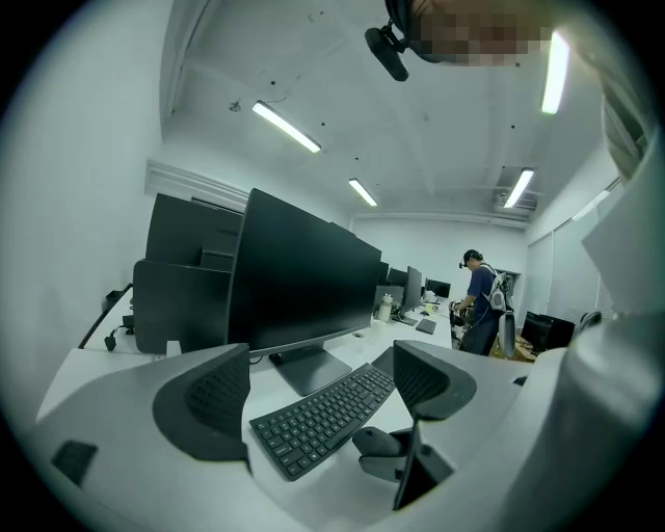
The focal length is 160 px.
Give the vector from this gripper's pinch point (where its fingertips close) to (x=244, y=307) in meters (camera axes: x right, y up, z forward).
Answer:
(-0.165, -0.020, 0.149)

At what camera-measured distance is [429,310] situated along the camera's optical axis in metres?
1.821

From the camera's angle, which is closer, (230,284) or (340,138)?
(230,284)

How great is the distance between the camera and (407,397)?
65 mm

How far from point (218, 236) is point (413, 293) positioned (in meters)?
1.273

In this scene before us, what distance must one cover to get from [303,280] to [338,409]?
12.30 inches

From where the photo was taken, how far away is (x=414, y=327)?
108.5 centimetres

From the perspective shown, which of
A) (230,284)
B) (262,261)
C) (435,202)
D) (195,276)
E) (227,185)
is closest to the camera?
(230,284)

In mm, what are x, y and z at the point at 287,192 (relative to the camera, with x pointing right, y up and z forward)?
(-1004, 1677, 3301)

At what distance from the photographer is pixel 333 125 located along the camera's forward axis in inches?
84.29

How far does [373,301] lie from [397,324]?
64.5 centimetres

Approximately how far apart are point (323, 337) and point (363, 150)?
11.104 feet

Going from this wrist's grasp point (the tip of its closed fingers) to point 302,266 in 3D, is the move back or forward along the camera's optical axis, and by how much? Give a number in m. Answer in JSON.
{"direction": "forward", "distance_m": 0.240}

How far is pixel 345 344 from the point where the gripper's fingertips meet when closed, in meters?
0.633

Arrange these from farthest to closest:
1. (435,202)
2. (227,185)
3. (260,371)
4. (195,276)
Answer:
1. (435,202)
2. (227,185)
3. (260,371)
4. (195,276)

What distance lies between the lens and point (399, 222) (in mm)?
4290

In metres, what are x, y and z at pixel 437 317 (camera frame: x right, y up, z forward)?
(1.206, -0.579, 1.539)

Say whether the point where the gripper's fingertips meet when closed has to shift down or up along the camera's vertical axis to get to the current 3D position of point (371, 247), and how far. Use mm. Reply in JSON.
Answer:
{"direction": "up", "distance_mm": 124}

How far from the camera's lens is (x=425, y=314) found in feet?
5.180

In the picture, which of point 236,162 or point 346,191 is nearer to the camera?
point 236,162

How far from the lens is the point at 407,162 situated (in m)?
2.674

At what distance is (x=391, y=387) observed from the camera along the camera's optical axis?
0.382 metres

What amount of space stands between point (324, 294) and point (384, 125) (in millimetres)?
2961

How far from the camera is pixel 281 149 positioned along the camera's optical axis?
8.998ft

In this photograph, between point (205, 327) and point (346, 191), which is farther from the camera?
point (346, 191)

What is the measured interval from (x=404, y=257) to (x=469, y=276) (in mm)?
1766

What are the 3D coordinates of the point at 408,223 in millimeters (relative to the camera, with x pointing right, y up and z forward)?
(2202, 1218, 4136)
